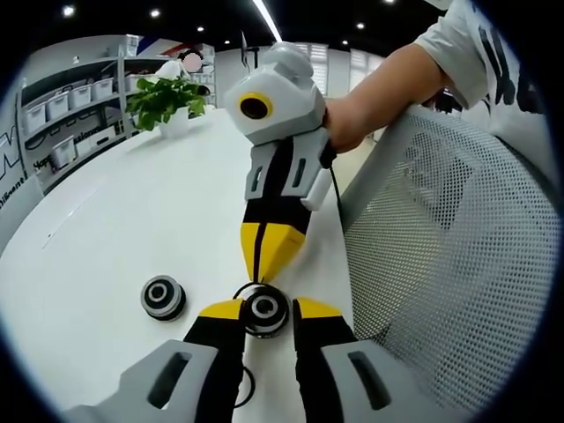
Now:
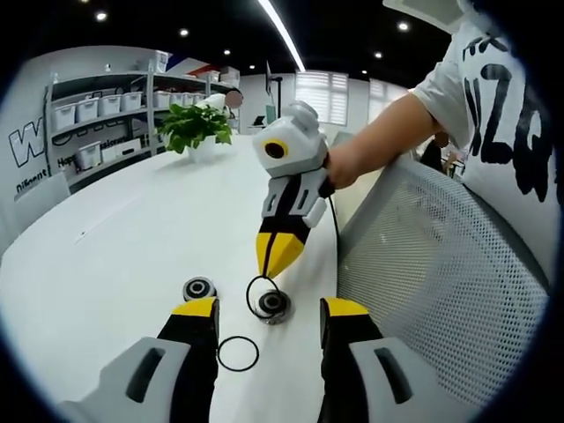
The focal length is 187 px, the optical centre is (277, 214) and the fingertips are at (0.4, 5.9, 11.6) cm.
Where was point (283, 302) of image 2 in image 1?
[280, 311]
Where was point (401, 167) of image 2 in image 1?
[414, 117]
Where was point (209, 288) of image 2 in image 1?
[173, 292]
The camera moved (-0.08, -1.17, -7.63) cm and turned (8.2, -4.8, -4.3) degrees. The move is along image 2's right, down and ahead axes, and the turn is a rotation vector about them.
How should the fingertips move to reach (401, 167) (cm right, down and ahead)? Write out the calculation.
Same point in image 1: (414, 117)
Lens distortion: too large to triangulate
Estimated depth ≈ 24.3 cm
Right of the camera ≈ 19.7 cm
Down from the camera ≈ -7.4 cm
From the fingertips = (right, down, depth) - fingertips = (19.7, -7.4, 24.3) - (0.4, 5.9, 11.6) = (19.3, -13.3, 12.7) cm
If I closed now, would that point be between the fingertips? no
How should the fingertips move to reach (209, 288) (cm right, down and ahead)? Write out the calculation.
Same point in image 1: (173, 292)
Lens distortion: too large to triangulate
Estimated depth ≈ 20.8 cm
Right of the camera ≈ -8.5 cm
Down from the camera ≈ 9.2 cm
From the fingertips = (right, down, depth) - fingertips = (-8.5, 9.2, 20.8) - (0.4, 5.9, 11.6) = (-8.9, 3.3, 9.2) cm
If I closed now, would that point be between the fingertips? no
